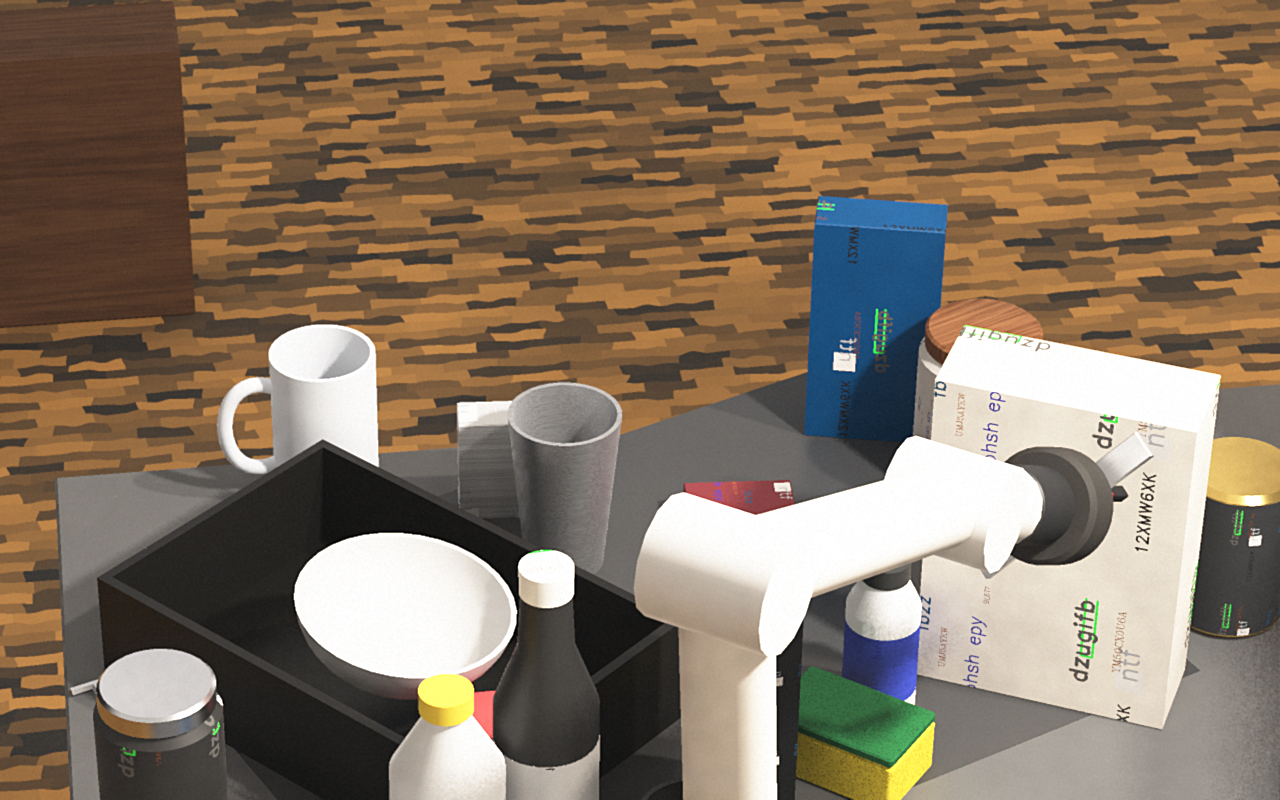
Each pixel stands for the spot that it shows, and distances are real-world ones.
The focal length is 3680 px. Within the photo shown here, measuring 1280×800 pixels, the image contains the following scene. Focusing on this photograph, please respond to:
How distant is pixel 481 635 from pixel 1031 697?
13.52 inches

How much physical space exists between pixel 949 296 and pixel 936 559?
1.807 m

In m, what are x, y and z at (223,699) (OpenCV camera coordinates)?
(-0.251, 0.181, 2.220)

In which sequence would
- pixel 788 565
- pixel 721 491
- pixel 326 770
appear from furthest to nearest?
pixel 721 491 > pixel 326 770 > pixel 788 565

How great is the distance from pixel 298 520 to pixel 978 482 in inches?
24.59

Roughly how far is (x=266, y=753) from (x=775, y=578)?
70.8 cm

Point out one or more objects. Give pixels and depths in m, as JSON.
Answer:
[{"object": "sponge", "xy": [860, 738], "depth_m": 2.187}, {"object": "jar", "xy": [159, 729], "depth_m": 2.019}]

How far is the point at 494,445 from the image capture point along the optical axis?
2.409 metres

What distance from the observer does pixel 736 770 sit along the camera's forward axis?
165.6 centimetres

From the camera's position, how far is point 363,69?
4.459 meters

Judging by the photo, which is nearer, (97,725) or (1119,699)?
(97,725)

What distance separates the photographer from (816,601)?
2370 millimetres

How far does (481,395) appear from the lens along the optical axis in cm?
386.2

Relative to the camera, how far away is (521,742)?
2.037m

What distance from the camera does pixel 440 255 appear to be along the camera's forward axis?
4.098 meters

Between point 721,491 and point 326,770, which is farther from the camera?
point 721,491

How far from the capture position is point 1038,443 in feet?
7.167

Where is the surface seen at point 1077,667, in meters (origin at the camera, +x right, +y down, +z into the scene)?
(0.269, 0.164, 2.261)
